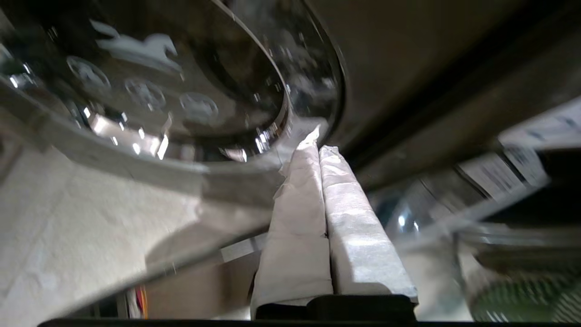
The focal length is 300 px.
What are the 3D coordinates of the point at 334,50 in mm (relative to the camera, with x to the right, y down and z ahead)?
(41, -113, 288)

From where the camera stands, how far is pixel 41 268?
0.802m

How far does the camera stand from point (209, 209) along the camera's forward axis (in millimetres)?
958

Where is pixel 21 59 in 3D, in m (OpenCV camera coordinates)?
(-0.348, -0.136, 0.371)

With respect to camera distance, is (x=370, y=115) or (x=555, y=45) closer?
(x=555, y=45)

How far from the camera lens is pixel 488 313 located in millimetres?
996

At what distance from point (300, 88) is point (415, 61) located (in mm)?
127

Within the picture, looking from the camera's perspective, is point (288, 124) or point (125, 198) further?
point (125, 198)

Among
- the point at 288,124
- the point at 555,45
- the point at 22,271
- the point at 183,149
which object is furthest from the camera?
the point at 22,271

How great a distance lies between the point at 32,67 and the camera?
383mm

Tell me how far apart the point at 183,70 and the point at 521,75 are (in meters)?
0.359

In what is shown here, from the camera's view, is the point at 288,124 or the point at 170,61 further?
the point at 288,124

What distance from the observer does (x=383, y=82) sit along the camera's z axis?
12.75 inches

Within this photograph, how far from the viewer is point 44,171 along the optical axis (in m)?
0.870

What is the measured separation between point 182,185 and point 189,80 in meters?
0.468

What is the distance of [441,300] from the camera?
1.056 meters

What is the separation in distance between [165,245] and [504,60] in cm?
92.5

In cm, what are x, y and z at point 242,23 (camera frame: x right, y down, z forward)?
(-4.7, -13.1, 27.0)

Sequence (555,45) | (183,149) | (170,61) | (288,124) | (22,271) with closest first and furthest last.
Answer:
(555,45)
(170,61)
(288,124)
(183,149)
(22,271)

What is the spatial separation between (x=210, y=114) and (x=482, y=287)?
1111mm

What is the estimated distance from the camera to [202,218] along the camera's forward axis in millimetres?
951

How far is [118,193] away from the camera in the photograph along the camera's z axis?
0.907 meters

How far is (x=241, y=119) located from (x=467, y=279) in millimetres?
1119
